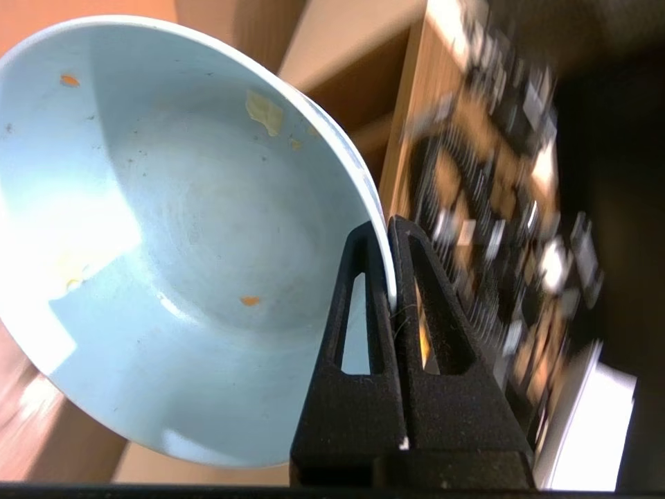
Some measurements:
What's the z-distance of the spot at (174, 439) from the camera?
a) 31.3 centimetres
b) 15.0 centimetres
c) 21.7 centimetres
b)
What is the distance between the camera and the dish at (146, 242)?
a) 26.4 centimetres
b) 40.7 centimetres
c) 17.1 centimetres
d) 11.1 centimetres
c)
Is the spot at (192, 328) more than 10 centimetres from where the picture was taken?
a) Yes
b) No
a)
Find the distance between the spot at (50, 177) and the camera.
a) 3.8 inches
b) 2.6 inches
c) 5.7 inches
c)
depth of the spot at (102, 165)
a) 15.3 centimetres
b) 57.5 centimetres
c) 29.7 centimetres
a)
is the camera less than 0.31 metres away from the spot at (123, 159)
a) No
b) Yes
b)
